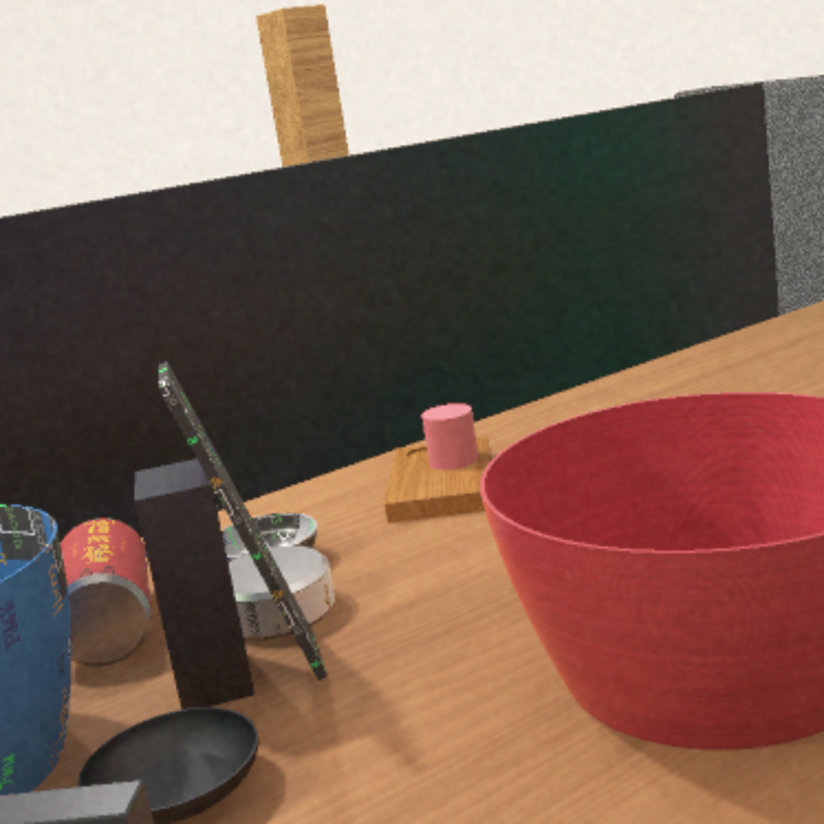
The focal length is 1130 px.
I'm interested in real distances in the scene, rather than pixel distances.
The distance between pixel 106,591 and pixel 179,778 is 17.7 cm.
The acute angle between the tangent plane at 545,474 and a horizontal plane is 79 degrees.
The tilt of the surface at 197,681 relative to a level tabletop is 90 degrees.
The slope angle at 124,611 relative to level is 90 degrees.
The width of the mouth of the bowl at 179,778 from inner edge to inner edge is 9.1 cm.
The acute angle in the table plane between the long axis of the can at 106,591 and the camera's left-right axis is 75 degrees.
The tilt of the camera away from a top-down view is 74 degrees.
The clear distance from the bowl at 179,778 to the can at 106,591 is 12.8 cm.
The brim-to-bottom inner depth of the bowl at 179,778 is 1.9 cm.
